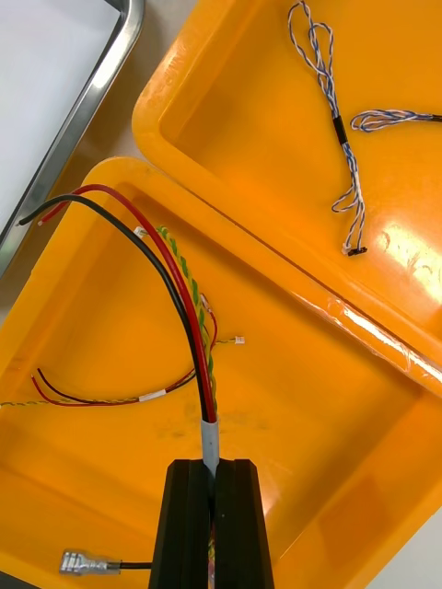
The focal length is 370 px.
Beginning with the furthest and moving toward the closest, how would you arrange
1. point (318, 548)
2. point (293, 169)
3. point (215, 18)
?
point (318, 548) → point (293, 169) → point (215, 18)

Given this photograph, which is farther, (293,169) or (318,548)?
(318,548)

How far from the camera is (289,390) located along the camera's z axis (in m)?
0.317

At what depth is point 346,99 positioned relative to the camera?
263 mm

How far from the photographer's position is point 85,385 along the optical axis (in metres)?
0.305

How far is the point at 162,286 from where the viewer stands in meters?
0.288

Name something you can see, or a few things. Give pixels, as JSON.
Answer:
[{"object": "black-and-red cable", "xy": [180, 294]}]

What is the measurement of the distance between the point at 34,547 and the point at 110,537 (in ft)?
0.224

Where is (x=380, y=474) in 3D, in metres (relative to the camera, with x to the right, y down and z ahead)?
(0.148, 0.160, 0.318)

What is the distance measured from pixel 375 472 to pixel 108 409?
0.801 feet

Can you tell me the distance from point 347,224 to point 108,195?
0.182 meters

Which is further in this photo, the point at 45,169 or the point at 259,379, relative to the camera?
the point at 259,379

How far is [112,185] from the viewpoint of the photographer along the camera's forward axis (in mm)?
209

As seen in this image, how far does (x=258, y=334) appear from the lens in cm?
30.2

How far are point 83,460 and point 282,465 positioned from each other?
0.593 feet

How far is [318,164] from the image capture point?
0.273 metres

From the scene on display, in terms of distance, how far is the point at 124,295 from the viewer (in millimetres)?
289

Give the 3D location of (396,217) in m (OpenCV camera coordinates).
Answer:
(0.145, -0.061, 0.285)
